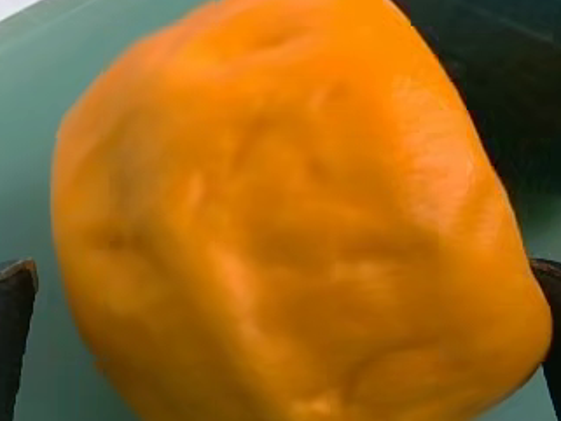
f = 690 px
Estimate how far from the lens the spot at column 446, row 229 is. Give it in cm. 7.3
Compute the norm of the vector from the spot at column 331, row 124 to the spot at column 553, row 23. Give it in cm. 6.9
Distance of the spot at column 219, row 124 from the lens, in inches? 2.9
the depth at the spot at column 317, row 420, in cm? 7.4
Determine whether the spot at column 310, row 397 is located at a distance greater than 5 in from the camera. no
